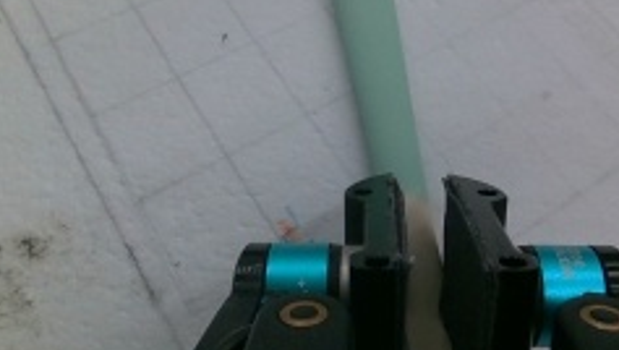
Along the camera's viewing axis, the green blade seen at (374,30) is 13.9 cm out.
The distance from the camera to the spot at (427,37) comes out to 13.8 cm.
The spot at (408,61) and the spot at (547,158) sit about 3.9 cm from each other.
The depth of the spot at (518,16) is 14.1 cm.
